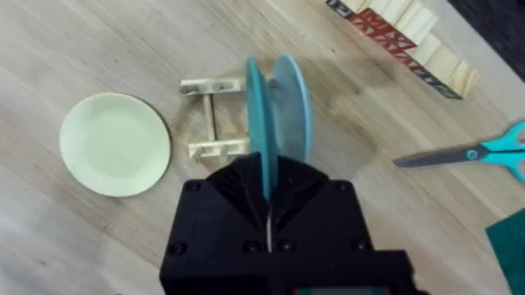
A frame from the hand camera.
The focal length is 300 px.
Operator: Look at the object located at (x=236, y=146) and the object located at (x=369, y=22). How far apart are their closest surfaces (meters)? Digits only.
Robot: 0.162
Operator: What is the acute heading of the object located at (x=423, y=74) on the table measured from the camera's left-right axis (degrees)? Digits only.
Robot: 34
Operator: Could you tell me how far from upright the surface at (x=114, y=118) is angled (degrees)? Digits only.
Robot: 89
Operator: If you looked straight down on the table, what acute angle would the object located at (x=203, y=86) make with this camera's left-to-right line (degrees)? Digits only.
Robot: 5
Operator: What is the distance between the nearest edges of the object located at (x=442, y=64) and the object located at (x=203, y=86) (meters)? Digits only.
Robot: 0.188
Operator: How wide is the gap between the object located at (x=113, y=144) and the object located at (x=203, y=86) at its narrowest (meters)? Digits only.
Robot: 0.037
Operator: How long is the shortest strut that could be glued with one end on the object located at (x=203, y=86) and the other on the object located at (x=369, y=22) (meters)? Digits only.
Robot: 0.125
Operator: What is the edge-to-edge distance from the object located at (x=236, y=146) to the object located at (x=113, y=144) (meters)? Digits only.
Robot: 0.021
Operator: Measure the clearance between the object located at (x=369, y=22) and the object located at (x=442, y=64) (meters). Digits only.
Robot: 0.026
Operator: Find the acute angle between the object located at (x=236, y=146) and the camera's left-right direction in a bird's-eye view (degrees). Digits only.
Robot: 3
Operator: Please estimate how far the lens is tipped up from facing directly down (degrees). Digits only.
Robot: 12
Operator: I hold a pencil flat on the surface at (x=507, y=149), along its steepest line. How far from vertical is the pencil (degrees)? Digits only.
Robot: 87
